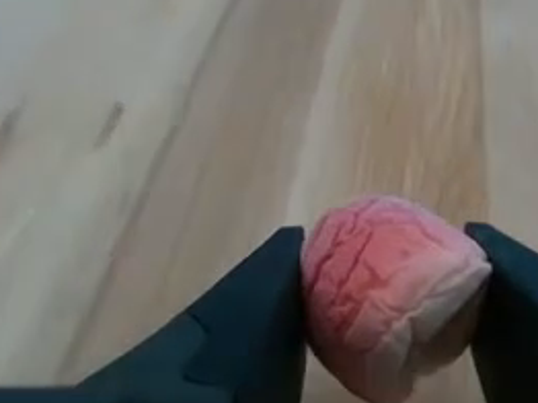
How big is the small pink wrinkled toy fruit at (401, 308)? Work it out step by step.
True size ≈ 2.6 cm
Edge pixels: (304, 246), (463, 348)
Size in pixels = sqrt((463 - 304)^2 + (348 - 246)^2) = 189 px
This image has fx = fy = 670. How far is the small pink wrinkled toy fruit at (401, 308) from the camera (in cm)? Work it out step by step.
Depth = focal length * true size / size in pixels = 670 * 2.6 / 189 = 9.2 cm
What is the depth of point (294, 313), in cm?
8.7
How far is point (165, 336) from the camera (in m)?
0.07
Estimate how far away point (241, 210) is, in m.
0.15
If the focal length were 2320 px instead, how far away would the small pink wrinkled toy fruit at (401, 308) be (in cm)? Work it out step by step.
Depth = focal length * true size / size in pixels = 2320 * 2.6 / 189 = 31.9 cm
